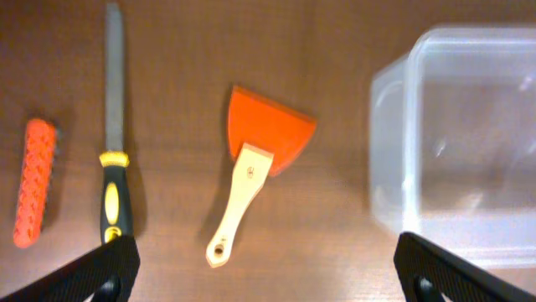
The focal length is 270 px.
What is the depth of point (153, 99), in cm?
28.9
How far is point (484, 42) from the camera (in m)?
0.300
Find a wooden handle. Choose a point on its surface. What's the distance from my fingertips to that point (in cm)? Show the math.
Where the fingertips would meet: pixel (266, 248), depth ~ 9.5 cm
Wooden handle: pixel (254, 162), depth ~ 28.4 cm
Ahead = object depth - fingertip depth = 28.4 - 9.5 = 18.9 cm
Right of the fingertips ~ -1.5 cm
Down from the fingertips ~ -2.3 cm
Total distance = sqrt(ahead**2 + right**2 + down**2) = sqrt(18.9**2 + (-1.5)**2 + (-2.3)**2) = 19.1 cm
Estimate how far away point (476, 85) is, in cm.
31.5
